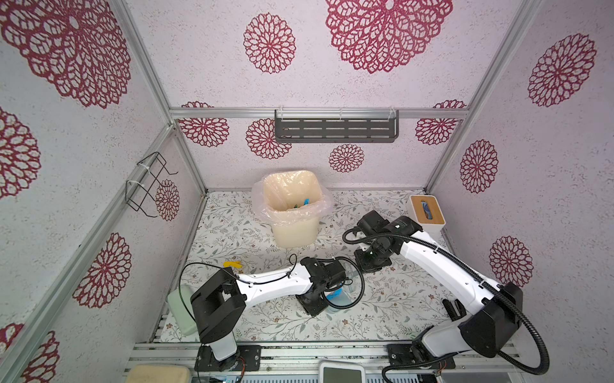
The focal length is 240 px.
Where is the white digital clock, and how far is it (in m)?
(330, 371), 0.698 m
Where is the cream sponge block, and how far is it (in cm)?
(178, 374), 69.7 cm
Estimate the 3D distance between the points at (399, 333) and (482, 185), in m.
0.638
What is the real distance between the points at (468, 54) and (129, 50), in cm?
110.7
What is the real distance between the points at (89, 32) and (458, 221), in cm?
141.4
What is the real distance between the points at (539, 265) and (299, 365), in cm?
78.3
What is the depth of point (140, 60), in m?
0.776
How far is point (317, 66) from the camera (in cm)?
82.7
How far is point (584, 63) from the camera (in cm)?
57.8
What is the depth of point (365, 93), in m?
0.900
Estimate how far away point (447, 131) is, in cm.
104.0
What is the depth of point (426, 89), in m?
0.895
